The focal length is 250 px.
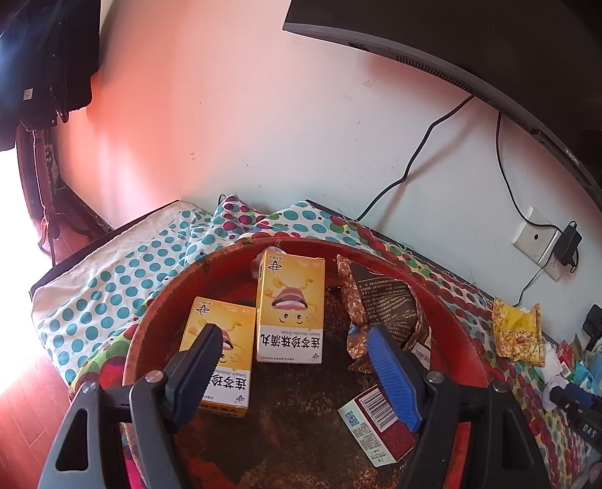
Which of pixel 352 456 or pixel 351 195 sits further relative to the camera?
pixel 351 195

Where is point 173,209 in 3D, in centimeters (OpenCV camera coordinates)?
(-33.5, -9.7, 58.2)

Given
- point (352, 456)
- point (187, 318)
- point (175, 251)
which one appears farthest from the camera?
point (175, 251)

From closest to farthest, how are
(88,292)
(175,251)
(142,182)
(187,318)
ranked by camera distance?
(187,318), (88,292), (175,251), (142,182)

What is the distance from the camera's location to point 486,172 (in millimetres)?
328

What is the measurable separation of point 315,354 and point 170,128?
26.65 inches

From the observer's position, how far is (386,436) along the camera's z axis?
12.5 cm

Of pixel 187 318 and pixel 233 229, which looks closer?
pixel 187 318

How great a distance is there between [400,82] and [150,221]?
0.61 metres

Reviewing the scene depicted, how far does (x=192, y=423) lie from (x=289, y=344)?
3.76 inches

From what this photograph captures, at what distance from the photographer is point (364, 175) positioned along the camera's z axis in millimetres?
430

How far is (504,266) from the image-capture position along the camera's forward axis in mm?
369

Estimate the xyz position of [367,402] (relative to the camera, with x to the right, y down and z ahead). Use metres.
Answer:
(0.050, 0.114, 0.146)

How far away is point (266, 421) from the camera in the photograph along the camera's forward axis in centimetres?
14.4

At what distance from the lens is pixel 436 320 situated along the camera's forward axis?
0.26 meters

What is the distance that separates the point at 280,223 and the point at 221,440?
30.7cm

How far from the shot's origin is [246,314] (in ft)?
0.60

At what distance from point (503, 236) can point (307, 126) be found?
433mm

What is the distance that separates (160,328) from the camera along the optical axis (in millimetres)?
149

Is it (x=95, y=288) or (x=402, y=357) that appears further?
(x=95, y=288)

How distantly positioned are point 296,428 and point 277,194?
45.0cm

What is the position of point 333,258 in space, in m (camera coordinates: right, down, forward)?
(0.039, 0.017, 0.295)

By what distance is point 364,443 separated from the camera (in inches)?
5.29
